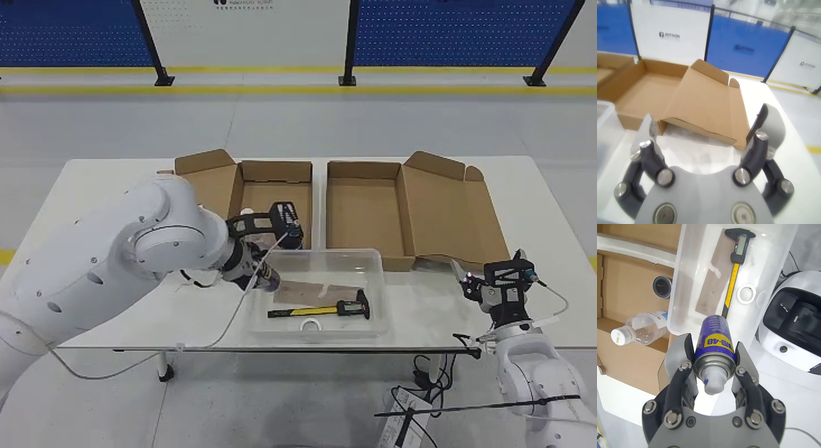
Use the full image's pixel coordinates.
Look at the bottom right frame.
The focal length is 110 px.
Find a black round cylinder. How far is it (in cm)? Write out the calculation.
Pixel: (662, 287)
Edges: (660, 297), (662, 275)
Size in pixels = sqrt((662 - 660)^2 + (297 - 275)^2) = 22 px
True size: about 4.9 cm
Distance from the camera = focal length * true size / size in pixels = 110 * 4.9 / 22 = 24.5 cm
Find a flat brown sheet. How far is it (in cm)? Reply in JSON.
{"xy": [709, 288], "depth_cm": 30.0}
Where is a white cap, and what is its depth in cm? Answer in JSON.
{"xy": [622, 336], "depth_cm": 17.4}
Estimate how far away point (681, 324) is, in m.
0.319
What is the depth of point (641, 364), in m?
0.368
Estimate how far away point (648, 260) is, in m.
0.291
